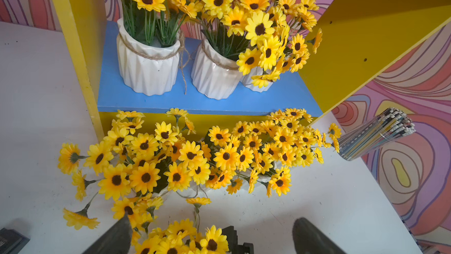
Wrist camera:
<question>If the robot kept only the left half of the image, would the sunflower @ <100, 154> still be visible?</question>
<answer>Yes</answer>
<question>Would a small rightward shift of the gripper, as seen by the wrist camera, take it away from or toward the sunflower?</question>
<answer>Away from</answer>
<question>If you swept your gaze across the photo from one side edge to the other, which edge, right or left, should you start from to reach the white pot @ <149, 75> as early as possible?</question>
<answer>Left</answer>
